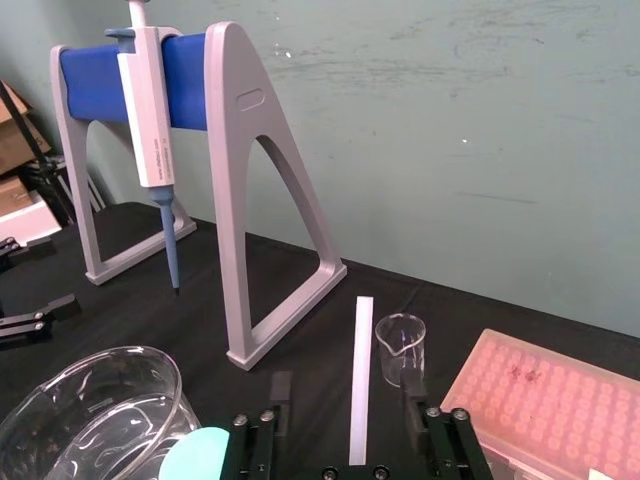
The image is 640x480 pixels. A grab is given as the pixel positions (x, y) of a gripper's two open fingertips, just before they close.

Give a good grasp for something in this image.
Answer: [[306, 359], [429, 366]]

